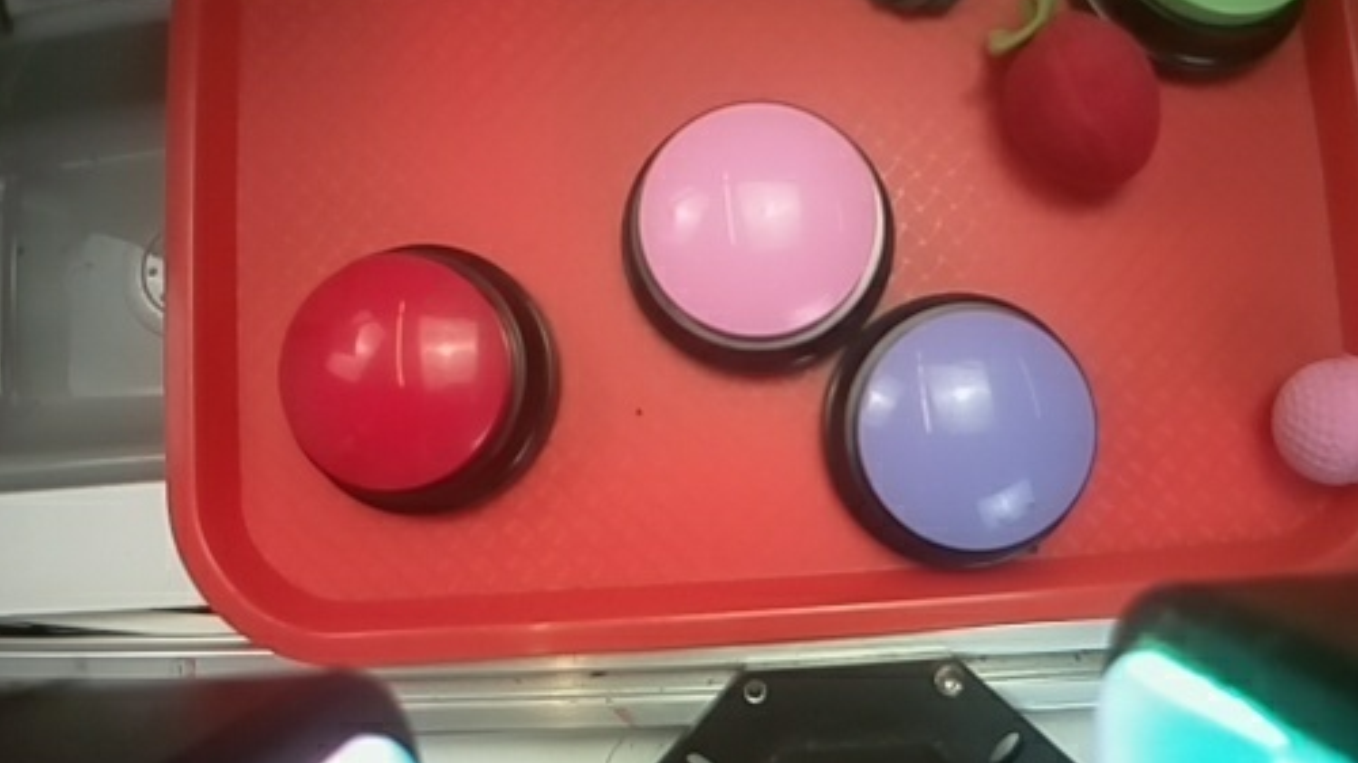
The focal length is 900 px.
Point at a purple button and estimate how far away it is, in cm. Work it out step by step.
Position in the image: (976, 424)
Endpoints: (827, 431), (1098, 431)
Apparent span = 1098 - 827 = 271 px
Actual span ≈ 8.2 cm
Depth = focal length · actual span / apparent span = 900 · 8.2 / 271 = 27.2 cm
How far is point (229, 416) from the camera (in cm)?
28.7
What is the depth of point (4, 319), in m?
0.29
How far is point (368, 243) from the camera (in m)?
0.29
